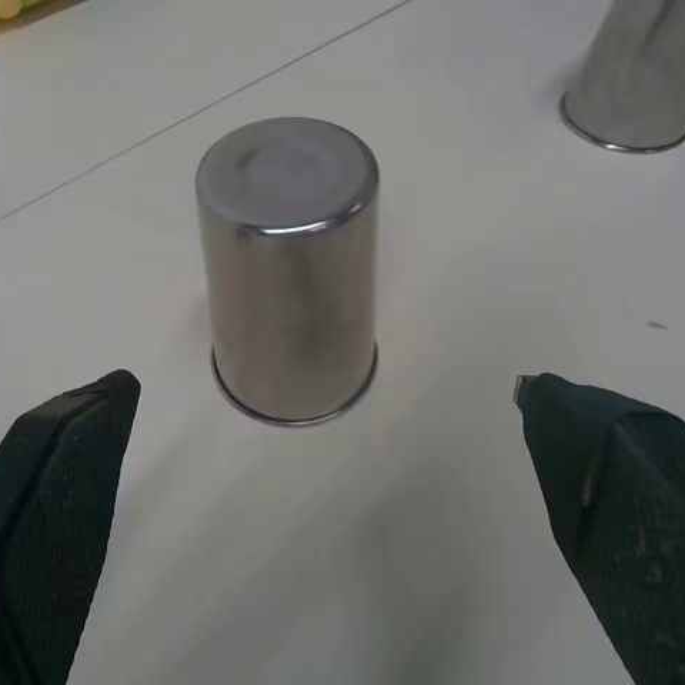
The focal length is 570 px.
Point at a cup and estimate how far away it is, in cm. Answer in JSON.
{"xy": [288, 273], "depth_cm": 14.1}
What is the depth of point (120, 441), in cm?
9.3
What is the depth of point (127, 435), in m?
0.098
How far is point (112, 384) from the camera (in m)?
0.096
